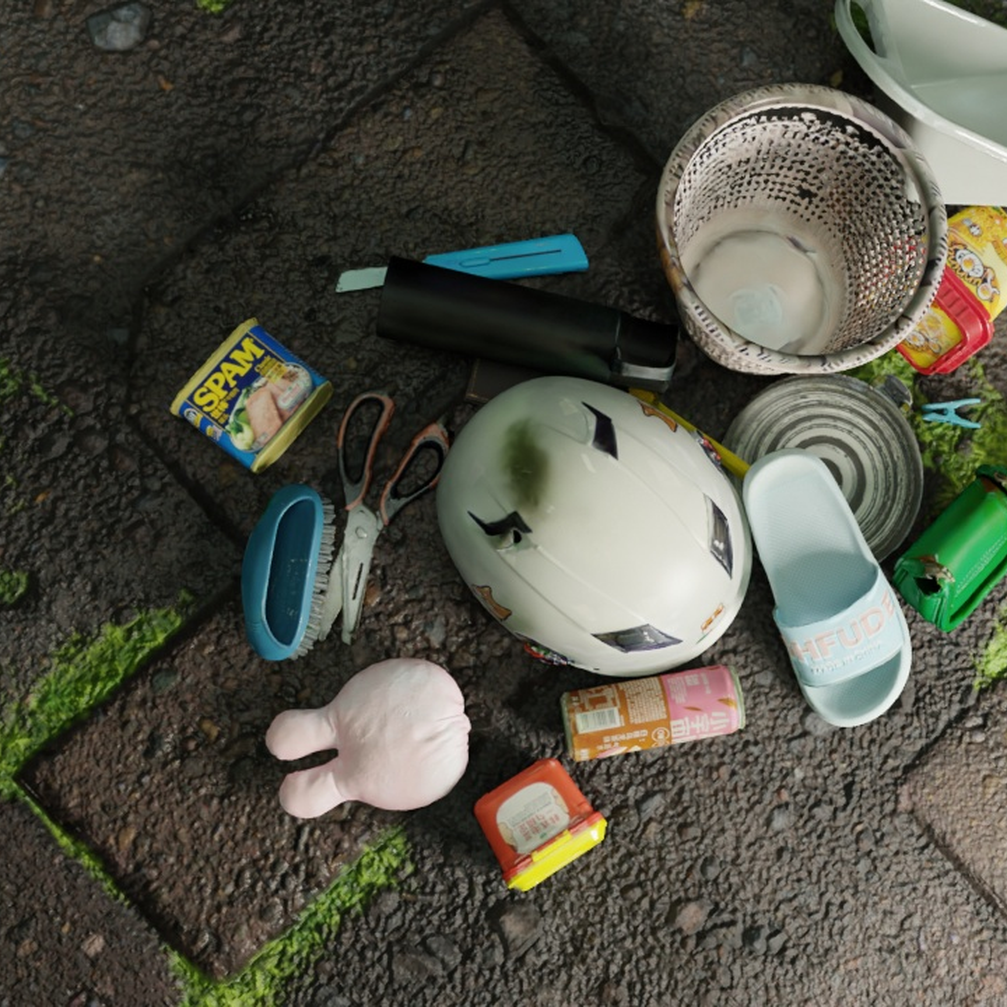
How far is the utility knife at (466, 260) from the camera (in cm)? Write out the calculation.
Opposite edges: (336, 282), (585, 251)
Real size across the view ≈ 21.7 cm
Size in the image = √((585 − 336)² + (282 − 251)²) = 251 px
Focal length ≈ 1280 px
Depth = focal length × real size ÷ size in the image = 1280 × 21.7 ÷ 251 = 110.7 cm
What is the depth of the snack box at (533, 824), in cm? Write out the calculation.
Opposite edges: (504, 879), (603, 814)
Real size across the view ≈ 9.5 cm
Size in the image = √((603 − 504)² + (879 − 814)²) = 118 px
Depth = focal length × real size ÷ size in the image = 1280 × 9.5 ÷ 118 = 103.1 cm
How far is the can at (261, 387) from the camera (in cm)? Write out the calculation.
Opposite edges: (291, 352), (214, 442)
Real size across the view ≈ 9.8 cm
Size in the image = √((291 − 214)² + (442 − 352)²) = 118 px
Depth = focal length × real size ÷ size in the image = 1280 × 9.8 ÷ 118 = 106.3 cm
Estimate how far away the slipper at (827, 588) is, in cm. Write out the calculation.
Opposite edges: (776, 451), (876, 716)
Real size across the view ≈ 23.5 cm
Size in the image = √((876 − 776)² + (716 − 451)²) = 283 px
Depth = focal length × real size ÷ size in the image = 1280 × 23.5 ÷ 283 = 106.3 cm
